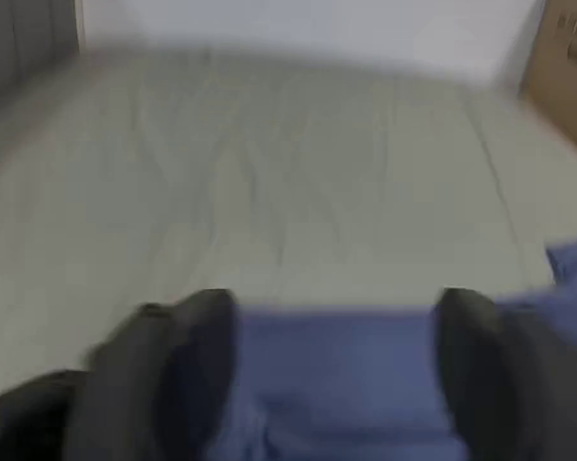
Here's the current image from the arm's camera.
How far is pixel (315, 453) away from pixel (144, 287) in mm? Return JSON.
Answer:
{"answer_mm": 244}
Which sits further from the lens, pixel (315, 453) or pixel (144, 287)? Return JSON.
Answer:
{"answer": "pixel (144, 287)"}
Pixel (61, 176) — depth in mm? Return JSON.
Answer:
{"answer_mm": 496}
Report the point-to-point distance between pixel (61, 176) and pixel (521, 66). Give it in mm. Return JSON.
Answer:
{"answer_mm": 1345}
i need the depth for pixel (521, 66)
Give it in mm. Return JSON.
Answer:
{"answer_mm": 983}
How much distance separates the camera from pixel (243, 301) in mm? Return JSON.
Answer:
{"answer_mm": 397}
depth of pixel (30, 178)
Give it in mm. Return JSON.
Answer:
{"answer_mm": 483}
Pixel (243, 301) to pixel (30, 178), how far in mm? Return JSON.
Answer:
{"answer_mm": 390}
